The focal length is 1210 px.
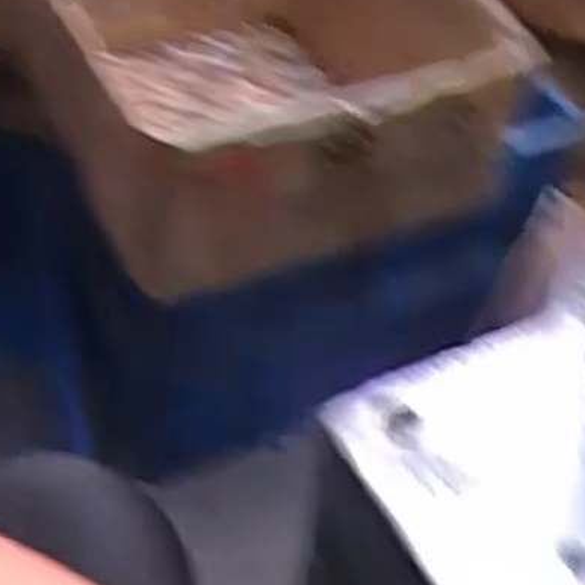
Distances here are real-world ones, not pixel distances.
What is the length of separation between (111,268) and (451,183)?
363 millimetres

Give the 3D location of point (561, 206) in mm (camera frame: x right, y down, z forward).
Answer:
(244, -78, 1089)

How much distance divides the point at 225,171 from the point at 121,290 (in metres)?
0.380

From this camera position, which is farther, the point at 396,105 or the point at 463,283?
the point at 463,283

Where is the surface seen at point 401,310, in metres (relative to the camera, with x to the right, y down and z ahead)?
(0.093, 0.015, 1.038)

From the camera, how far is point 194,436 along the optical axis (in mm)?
1092

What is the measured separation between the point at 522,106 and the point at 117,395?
0.441 meters

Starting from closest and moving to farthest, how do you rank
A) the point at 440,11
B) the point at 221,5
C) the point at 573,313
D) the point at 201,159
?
the point at 573,313 → the point at 201,159 → the point at 440,11 → the point at 221,5

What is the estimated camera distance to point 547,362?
0.619 m

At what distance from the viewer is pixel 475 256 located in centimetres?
98.8

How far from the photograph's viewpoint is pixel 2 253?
1.118 m

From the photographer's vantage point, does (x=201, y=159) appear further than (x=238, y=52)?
No

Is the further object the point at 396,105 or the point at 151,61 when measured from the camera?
the point at 151,61

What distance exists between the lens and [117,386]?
43.21 inches

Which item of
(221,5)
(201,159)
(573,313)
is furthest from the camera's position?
(221,5)

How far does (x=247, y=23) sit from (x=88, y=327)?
1.014ft

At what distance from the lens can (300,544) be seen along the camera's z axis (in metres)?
1.065

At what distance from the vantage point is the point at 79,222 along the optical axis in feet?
3.594

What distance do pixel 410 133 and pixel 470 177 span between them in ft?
0.212

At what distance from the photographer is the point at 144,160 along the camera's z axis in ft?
2.453

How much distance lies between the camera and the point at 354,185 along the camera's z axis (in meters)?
0.794

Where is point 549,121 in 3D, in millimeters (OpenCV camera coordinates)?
(211, -140, 980)

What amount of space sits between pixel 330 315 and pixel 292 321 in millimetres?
36
